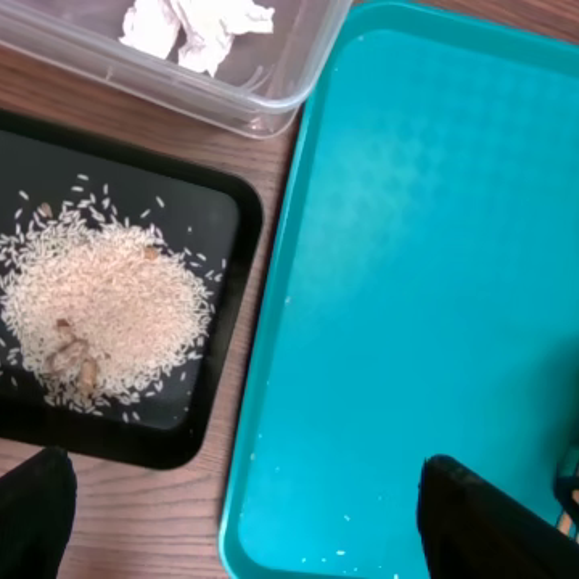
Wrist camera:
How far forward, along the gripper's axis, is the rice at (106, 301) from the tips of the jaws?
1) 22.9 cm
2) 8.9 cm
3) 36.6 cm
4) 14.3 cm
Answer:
1) 22.9 cm
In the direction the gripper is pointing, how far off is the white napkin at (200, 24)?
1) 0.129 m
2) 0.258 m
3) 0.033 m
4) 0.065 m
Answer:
2) 0.258 m
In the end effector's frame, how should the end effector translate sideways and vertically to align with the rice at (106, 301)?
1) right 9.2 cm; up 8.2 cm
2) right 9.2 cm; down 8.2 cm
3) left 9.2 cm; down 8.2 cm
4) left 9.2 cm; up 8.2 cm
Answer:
3) left 9.2 cm; down 8.2 cm
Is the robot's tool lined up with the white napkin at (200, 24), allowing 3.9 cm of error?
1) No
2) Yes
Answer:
1) No
